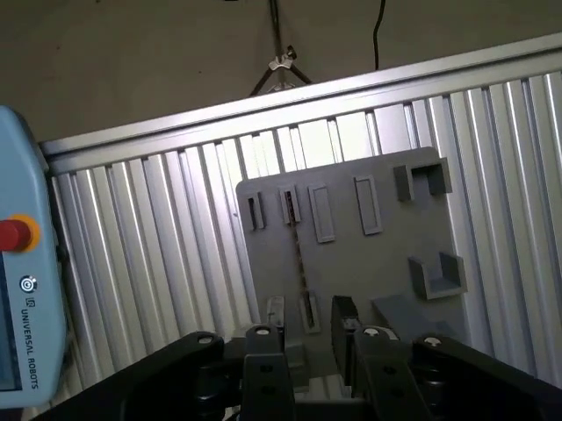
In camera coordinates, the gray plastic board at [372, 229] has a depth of 34.2 cm.
